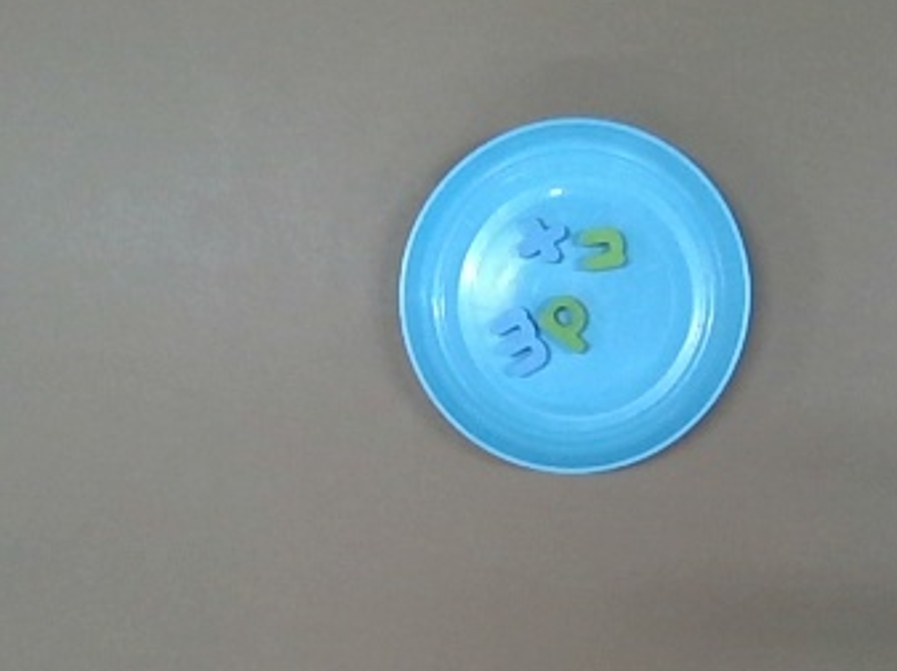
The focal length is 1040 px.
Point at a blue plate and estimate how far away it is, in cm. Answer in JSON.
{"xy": [576, 275], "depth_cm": 60.0}
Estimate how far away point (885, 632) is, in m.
0.64
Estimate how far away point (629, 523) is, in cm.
63.2
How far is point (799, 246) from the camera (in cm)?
60.0
